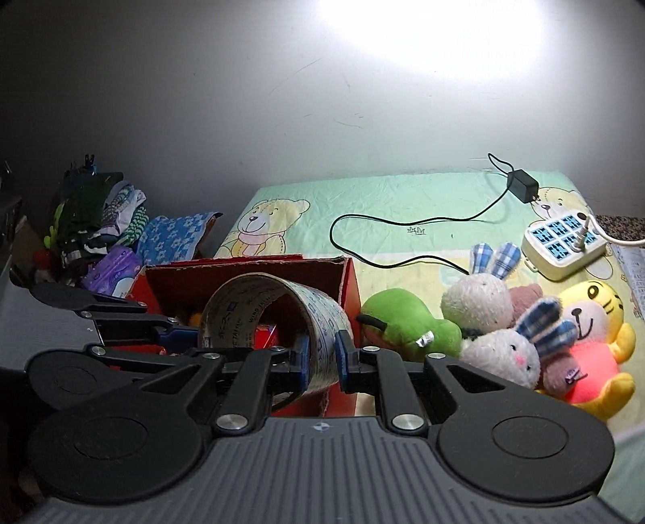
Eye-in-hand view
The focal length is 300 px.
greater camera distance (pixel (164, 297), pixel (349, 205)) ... pixel (349, 205)
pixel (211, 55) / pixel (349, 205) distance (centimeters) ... 47
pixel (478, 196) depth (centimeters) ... 55
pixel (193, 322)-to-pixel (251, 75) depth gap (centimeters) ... 16
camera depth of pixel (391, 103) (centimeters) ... 55
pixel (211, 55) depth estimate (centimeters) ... 52
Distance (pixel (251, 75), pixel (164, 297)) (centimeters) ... 49
